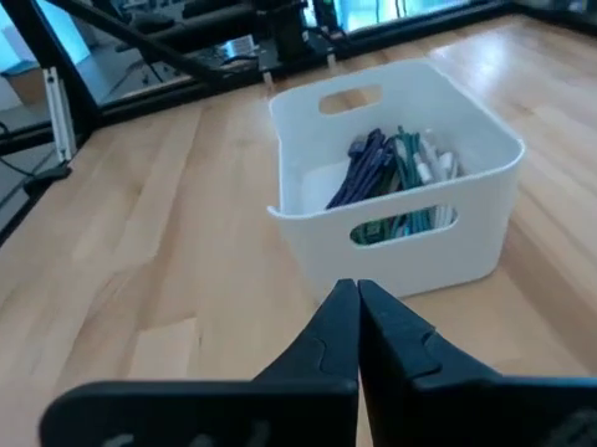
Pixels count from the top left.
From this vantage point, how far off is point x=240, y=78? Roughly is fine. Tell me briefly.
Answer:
I'd estimate 683mm.
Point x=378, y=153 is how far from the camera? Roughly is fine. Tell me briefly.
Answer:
It's roughly 316mm from the lens.
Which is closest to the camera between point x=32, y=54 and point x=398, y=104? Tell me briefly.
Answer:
I'd say point x=398, y=104.
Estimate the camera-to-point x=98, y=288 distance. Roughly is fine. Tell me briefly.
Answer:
It's roughly 334mm from the lens.
